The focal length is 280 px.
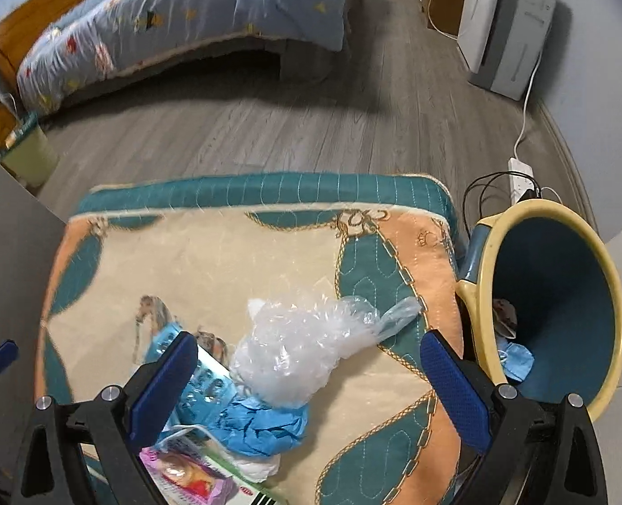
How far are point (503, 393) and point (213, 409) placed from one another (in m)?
0.208

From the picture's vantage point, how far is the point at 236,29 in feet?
1.874

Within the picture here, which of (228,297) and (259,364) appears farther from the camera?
(228,297)

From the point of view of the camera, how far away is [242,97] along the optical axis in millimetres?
763

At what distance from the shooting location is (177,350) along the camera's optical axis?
9.0 cm

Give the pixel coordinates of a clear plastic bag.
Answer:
[299,347]

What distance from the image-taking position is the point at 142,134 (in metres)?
0.749

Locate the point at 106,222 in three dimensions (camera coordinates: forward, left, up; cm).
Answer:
(28.9, 26.8, 4.1)

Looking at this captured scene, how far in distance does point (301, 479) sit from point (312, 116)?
30.15 inches

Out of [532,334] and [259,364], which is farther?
[532,334]

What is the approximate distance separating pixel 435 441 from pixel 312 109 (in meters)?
0.778

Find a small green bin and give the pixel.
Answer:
[29, 154]

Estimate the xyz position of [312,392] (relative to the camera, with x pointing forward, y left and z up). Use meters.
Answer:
(0.173, -0.001, -0.096)

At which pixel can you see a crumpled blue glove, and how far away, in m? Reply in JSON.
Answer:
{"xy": [259, 424], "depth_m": 0.167}

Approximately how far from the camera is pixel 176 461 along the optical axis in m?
0.154

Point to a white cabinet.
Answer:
[511,28]

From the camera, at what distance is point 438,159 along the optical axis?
0.604 m

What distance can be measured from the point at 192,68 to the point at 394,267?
1188mm

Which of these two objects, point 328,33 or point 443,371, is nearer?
point 443,371

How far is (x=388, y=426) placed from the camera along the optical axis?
18.2cm

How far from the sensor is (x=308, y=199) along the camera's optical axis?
0.875ft
